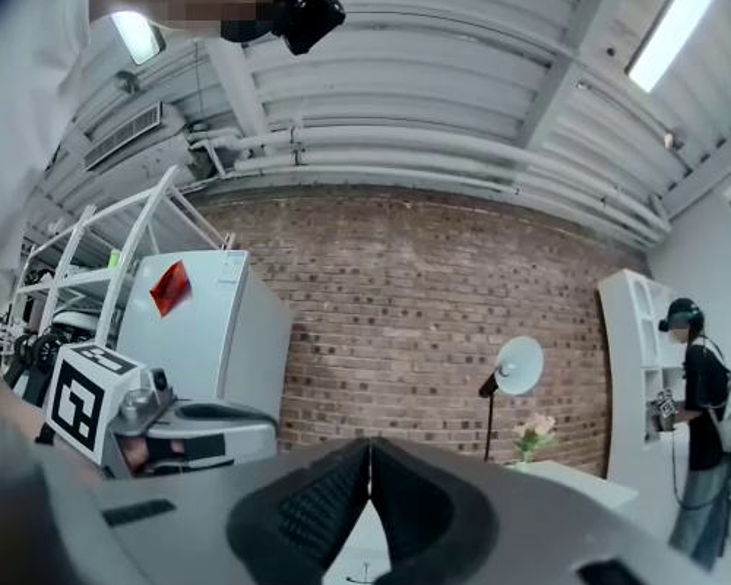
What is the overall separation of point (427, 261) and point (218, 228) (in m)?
1.54

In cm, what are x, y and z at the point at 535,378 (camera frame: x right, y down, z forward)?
(45.4, 21.5, 46.5)

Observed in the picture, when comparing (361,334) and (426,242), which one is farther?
(426,242)

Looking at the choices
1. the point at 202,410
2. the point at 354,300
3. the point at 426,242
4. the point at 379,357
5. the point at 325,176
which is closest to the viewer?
the point at 202,410

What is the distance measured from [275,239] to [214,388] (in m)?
1.14

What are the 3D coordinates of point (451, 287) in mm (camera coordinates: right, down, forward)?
(505, -37, 1256)

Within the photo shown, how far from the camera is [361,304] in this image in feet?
4.02

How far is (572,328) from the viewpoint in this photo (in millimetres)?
1129

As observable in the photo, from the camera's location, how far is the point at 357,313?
47.50 inches

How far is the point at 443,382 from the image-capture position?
1.05m

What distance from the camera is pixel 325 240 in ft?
4.61

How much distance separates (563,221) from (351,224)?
1.79m

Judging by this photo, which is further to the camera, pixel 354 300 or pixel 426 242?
pixel 426 242

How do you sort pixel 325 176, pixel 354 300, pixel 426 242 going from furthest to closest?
pixel 325 176 → pixel 426 242 → pixel 354 300

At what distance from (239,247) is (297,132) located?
2.767 ft

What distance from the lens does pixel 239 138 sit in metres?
1.33

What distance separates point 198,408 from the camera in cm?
16.5

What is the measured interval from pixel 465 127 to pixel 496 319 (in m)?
1.41

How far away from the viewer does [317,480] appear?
2.25 inches

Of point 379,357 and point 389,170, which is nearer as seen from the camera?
point 379,357

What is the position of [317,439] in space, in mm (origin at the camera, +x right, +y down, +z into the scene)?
(-248, 737, 953)

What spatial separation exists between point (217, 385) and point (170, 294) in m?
0.34

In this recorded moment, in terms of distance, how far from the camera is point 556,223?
148.7cm
